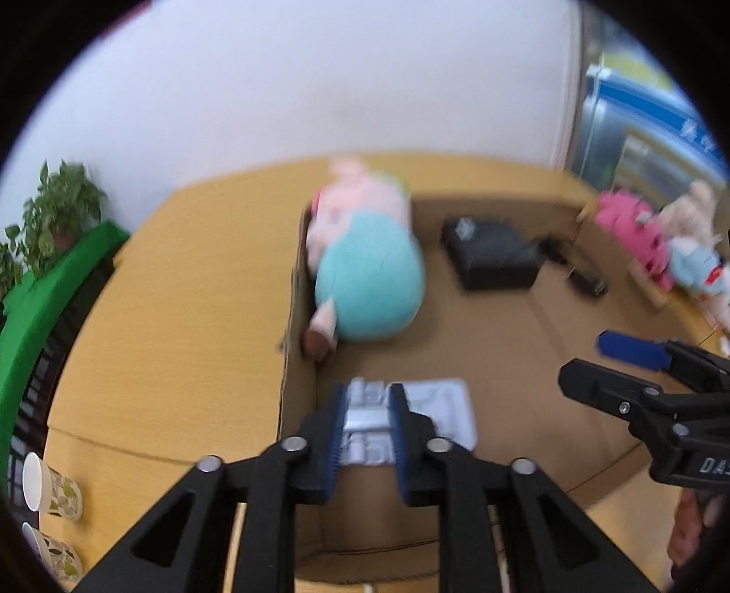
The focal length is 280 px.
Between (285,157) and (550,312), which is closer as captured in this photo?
(550,312)

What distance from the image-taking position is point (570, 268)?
0.337 m

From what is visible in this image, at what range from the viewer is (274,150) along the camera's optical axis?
67.4 centimetres

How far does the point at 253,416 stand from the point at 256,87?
2.555ft

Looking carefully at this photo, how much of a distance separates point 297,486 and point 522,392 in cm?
22.3

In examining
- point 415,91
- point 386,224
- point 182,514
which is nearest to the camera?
point 182,514

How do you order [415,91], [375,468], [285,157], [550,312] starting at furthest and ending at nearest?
[285,157] > [415,91] > [550,312] > [375,468]

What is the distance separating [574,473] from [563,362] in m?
0.117

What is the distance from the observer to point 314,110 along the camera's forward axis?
0.604m

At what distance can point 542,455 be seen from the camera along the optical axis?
0.179 metres

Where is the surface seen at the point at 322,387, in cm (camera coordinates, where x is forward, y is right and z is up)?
(23.3, -3.8, -6.3)

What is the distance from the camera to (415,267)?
8.52 inches

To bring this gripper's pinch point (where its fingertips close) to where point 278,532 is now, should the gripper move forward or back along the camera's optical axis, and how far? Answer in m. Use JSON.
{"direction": "back", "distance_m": 0.084}

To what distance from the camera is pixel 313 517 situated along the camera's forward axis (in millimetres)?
147

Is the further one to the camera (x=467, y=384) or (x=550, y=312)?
(x=550, y=312)

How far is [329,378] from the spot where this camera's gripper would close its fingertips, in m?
0.115

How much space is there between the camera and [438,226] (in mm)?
340

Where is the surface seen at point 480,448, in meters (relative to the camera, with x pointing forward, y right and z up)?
(0.191, 0.089, -0.106)

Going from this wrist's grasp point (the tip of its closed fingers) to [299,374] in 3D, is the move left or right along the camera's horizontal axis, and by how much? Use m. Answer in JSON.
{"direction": "left", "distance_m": 0.045}

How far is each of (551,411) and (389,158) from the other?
69.5 cm

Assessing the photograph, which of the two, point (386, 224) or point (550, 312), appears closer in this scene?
point (386, 224)

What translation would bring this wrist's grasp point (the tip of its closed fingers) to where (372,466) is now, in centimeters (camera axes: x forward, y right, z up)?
(5.7, 0.4, -7.9)

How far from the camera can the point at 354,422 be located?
188 mm

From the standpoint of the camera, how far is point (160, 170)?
2.034ft

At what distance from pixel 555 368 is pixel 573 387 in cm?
10.5

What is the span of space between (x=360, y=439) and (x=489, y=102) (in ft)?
2.999

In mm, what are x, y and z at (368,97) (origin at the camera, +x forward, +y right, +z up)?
(594, 3, 582)
